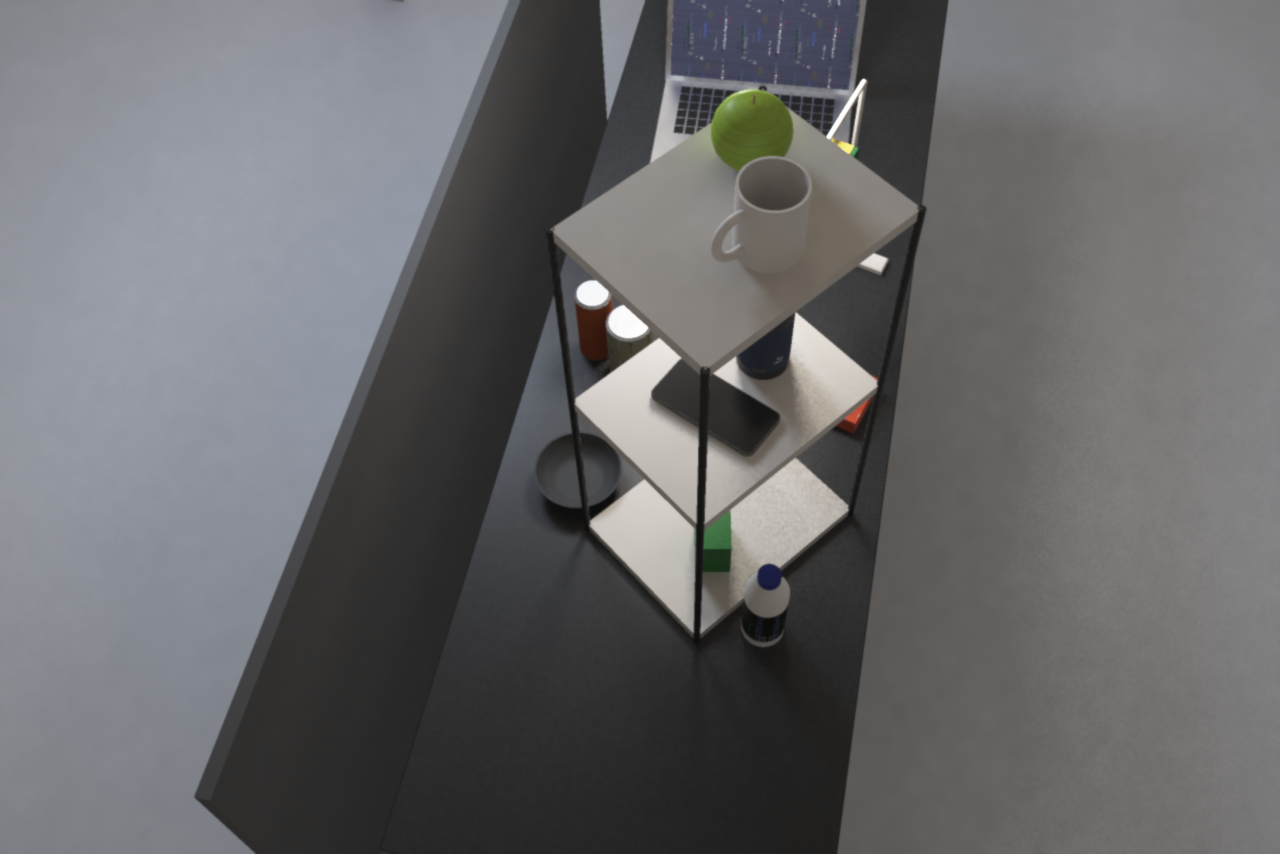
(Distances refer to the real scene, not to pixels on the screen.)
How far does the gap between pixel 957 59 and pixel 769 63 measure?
128.8 cm

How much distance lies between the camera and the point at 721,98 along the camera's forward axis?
2.220 meters

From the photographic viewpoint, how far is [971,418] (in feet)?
8.950

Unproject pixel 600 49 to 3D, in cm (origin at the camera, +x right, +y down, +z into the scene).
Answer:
(-8.9, -84.8, 290.9)

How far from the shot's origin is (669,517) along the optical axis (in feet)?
5.865

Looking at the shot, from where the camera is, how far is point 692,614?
1.710 metres

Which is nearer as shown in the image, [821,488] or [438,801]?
[438,801]

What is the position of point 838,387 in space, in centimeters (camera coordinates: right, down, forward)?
(23.4, -4.7, 152.8)

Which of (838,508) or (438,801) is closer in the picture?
(438,801)

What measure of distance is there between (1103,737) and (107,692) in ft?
6.084

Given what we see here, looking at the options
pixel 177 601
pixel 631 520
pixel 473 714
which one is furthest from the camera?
pixel 177 601

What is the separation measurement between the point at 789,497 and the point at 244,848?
121.7 cm

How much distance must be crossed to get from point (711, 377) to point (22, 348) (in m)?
1.997

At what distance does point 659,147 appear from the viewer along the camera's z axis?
2.164 meters

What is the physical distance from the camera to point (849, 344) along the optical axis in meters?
1.955

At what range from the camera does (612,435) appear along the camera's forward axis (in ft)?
4.921

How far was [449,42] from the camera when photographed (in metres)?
3.382
